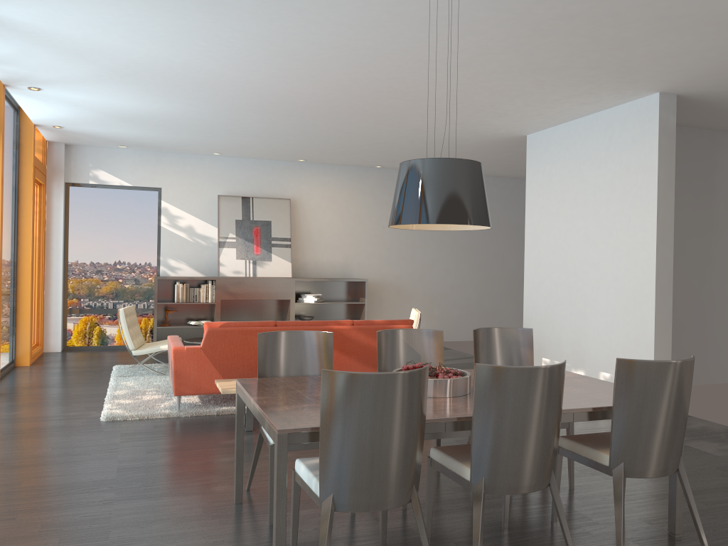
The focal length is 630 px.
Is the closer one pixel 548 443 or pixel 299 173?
pixel 548 443

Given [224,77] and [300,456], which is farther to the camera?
[224,77]

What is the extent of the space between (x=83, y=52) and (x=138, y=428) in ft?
10.5

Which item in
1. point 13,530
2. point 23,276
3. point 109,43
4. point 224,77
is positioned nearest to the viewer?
point 13,530

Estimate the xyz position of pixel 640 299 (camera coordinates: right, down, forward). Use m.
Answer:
(2.80, 0.33, 6.37)

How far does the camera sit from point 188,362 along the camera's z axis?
561cm

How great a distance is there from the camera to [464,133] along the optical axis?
8252mm

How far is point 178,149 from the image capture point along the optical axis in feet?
32.3

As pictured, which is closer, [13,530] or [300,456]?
[13,530]

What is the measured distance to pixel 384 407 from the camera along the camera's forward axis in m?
2.49

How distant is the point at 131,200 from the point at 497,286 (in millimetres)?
6786

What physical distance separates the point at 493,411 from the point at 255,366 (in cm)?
348

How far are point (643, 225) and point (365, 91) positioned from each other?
10.2 feet

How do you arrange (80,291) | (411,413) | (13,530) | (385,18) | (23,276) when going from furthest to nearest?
(80,291), (23,276), (385,18), (13,530), (411,413)

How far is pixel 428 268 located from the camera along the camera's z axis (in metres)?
11.7

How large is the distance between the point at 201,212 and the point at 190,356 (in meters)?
5.12

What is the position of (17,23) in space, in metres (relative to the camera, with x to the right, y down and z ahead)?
(-2.59, -1.82, 4.71)

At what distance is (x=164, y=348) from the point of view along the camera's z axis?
24.4ft

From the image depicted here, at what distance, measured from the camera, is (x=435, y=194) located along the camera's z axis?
10.5ft

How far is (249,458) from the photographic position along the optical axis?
176 inches

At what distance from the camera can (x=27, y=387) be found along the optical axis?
684cm

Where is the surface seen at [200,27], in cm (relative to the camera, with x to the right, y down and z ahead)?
(-123, -180, 472)

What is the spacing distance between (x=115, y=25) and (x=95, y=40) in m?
0.44
